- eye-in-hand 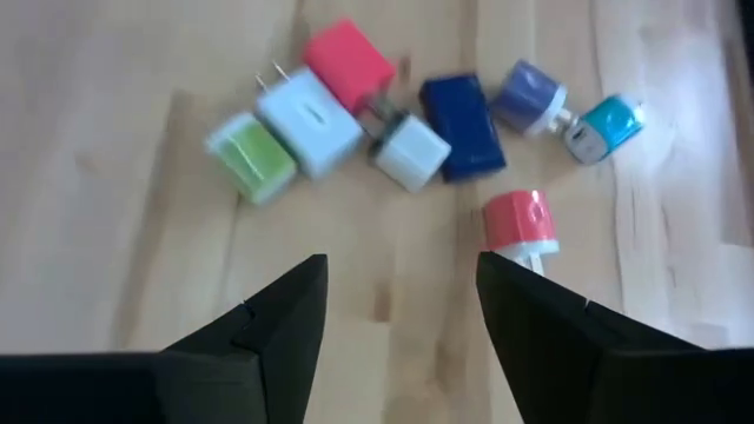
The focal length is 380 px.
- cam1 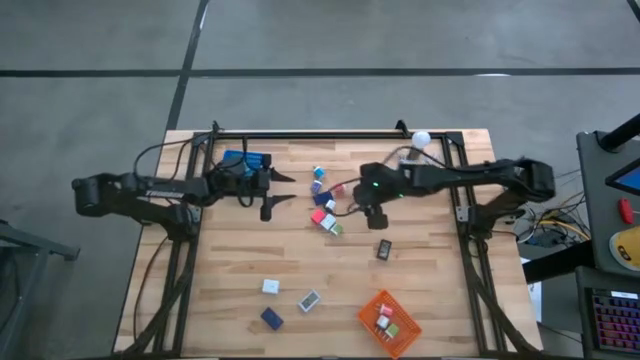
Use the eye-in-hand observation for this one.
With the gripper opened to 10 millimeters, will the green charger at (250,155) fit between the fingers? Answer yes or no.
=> No
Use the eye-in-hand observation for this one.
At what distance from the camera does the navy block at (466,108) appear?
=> That's 222 millimeters.
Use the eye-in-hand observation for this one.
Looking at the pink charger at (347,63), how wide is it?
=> Somewhere near 45 millimeters.
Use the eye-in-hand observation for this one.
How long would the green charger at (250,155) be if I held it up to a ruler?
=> 41 millimeters or so.
